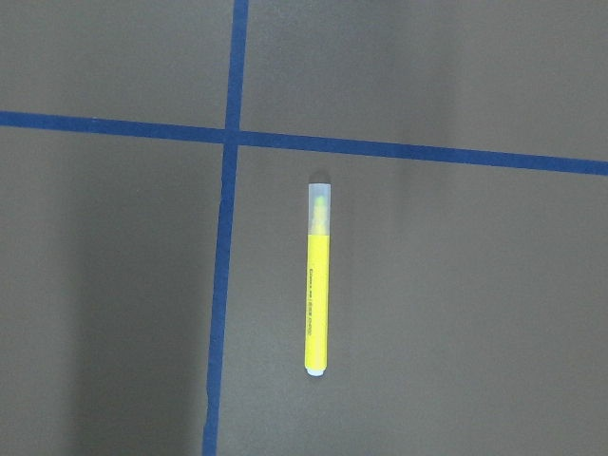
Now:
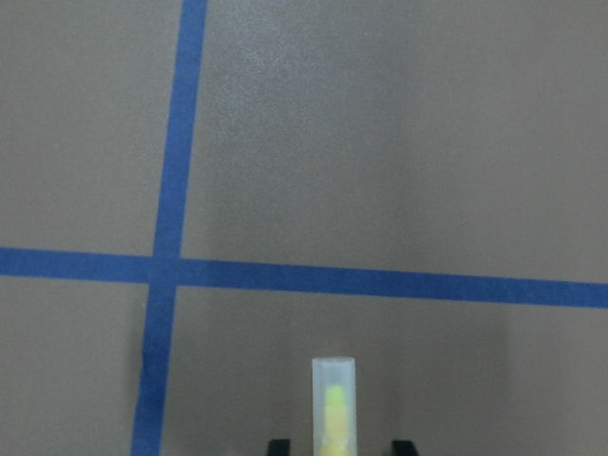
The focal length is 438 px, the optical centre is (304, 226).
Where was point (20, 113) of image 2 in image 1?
[149, 47]
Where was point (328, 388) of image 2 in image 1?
[316, 197]
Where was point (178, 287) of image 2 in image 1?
[238, 146]
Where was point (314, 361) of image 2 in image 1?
[310, 185]
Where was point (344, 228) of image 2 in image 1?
[328, 115]
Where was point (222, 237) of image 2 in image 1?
[261, 119]
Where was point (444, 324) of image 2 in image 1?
[381, 169]
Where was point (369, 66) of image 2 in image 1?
[346, 16]
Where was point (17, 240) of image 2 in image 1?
[154, 119]
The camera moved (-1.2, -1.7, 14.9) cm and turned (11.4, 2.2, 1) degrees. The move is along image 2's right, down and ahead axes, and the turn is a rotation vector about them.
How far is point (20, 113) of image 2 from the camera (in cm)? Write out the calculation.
In image 1: (149, 47)
Lens distortion: small
Corrected for the turn = (149, 47) rotated by (-11.4, -2.2, -1) degrees = (137, 143)
Shift in x = 137 - 20 = 117 px
Pixels from centre = 137 - 304 = -167 px
Depth = (focal length * move right - pixels from centre * move ahead) / shift = (438 * (-1.2) - (-167) * 14.9) / 117 = (-525.6 - (-2488.3)) / 117 = 1962.7 / 117 = 16.8 cm
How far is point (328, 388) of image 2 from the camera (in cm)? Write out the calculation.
In image 1: (316, 197)
Lens distortion: small
Corrected for the turn = (316, 197) rotated by (-11.4, -2.2, -1) degrees = (299, 284)
Shift in y = 284 - 388 = -104 px
Pixels from centre = 284 - 226 = 58 px
Depth = (focal length * move down - pixels from centre * move ahead) / shift = (438 * (-1.7) - 58 * 14.9) / (-104) = (-744.6 - 864.2) / (-104) = -1608.8 / (-104) = 15.5 cm
